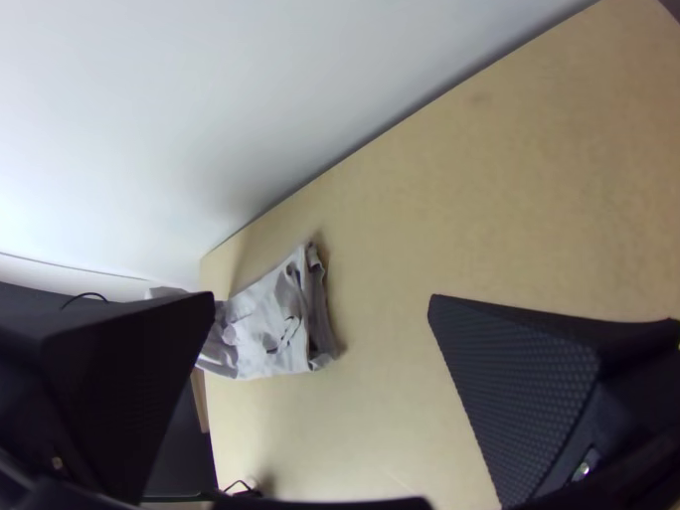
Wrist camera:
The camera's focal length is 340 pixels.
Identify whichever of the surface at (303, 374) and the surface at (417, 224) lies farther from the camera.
the surface at (303, 374)
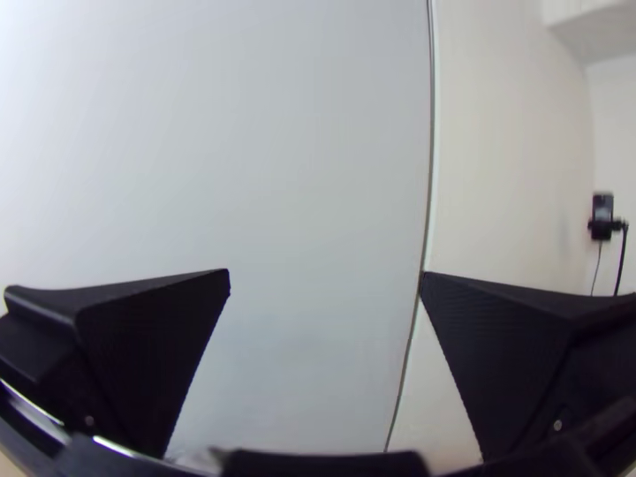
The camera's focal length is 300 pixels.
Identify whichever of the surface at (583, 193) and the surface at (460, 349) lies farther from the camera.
the surface at (583, 193)
